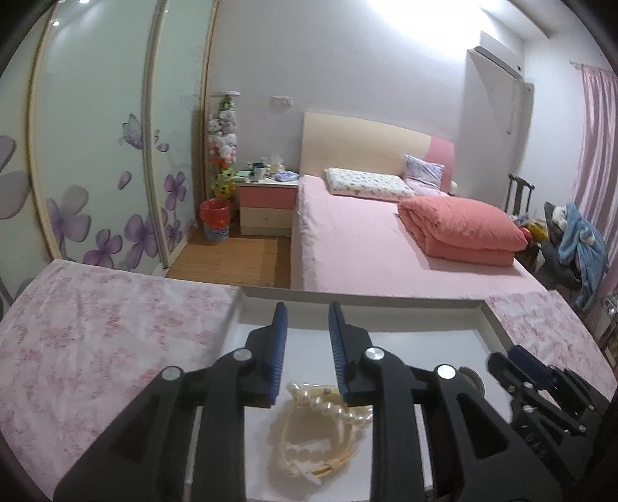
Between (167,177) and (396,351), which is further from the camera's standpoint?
(167,177)

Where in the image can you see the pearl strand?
[339, 409]

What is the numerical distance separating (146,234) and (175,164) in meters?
0.559

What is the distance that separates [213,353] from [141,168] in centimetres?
132.4

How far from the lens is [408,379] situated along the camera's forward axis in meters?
0.063

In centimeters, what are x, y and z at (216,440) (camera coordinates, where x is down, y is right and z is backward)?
(4.6, -2.2, -4.1)

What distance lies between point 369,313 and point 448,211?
1.028 metres

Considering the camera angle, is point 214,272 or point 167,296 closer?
point 167,296

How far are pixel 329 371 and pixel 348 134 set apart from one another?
1985mm

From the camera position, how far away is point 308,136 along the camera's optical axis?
1.822 metres

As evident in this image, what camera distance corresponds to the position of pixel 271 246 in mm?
1836

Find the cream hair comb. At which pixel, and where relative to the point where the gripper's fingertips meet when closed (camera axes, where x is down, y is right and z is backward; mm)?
(309,444), offset (113, 1, -7)

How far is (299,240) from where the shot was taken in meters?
1.213

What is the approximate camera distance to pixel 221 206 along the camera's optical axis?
181.6 centimetres

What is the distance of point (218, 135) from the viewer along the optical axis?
5.342 feet

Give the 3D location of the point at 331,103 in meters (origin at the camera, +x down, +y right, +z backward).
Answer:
(-1.268, 0.202, -1.736)

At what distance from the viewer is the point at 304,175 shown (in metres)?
1.947

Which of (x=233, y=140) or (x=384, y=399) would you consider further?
(x=233, y=140)

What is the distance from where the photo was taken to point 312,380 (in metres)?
0.198
